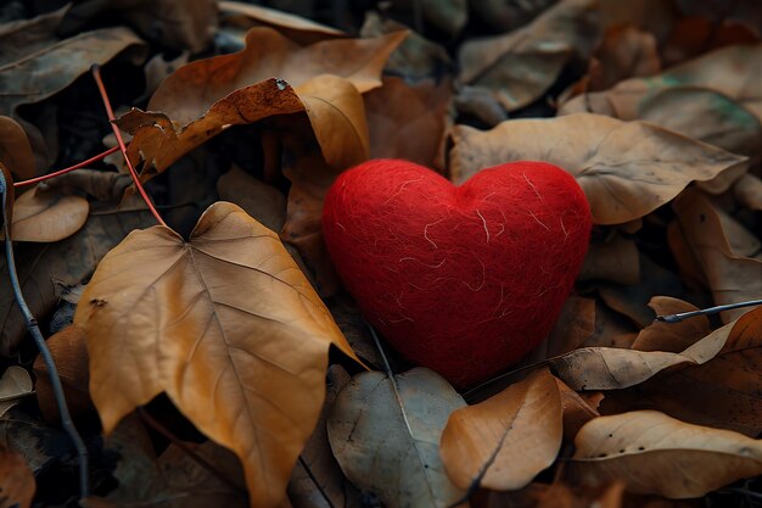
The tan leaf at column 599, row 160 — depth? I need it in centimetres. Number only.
31.3

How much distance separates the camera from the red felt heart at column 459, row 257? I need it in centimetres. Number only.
28.0

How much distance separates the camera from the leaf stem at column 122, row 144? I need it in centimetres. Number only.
29.9

